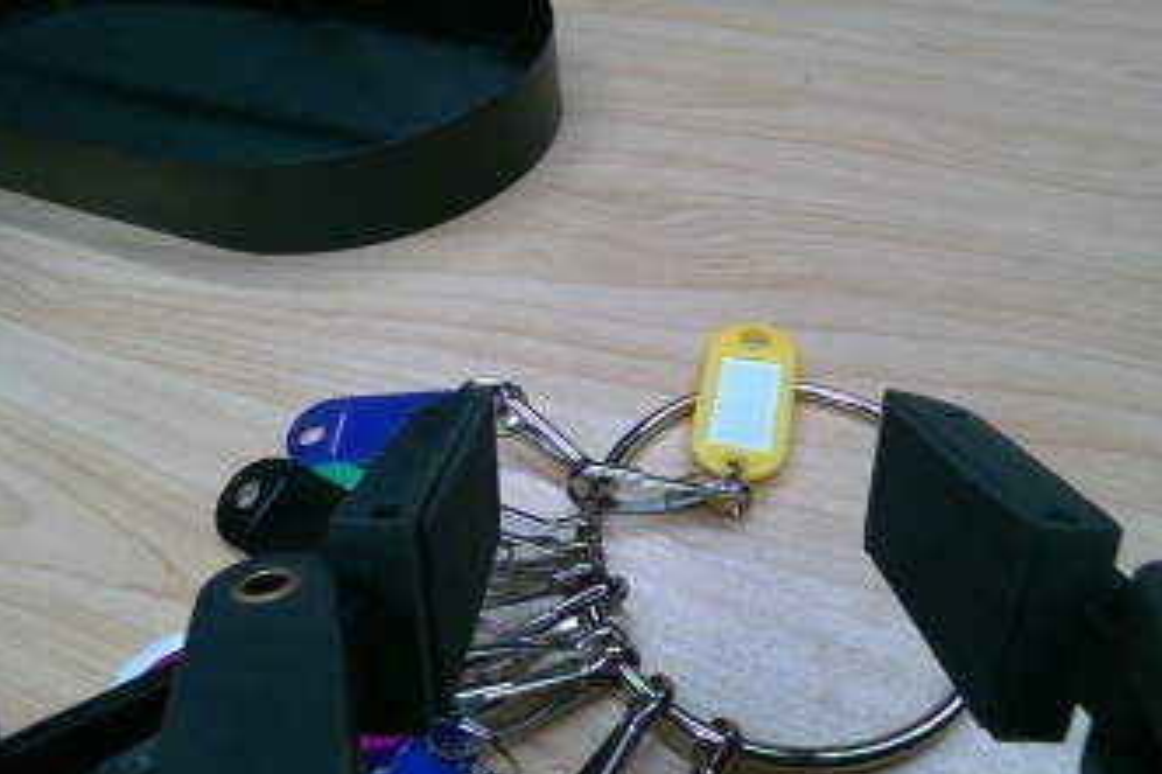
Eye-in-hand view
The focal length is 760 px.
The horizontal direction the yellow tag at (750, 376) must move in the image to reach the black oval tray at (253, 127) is left.
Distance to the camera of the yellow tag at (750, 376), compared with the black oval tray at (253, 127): closer.
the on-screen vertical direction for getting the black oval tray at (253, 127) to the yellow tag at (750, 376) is down
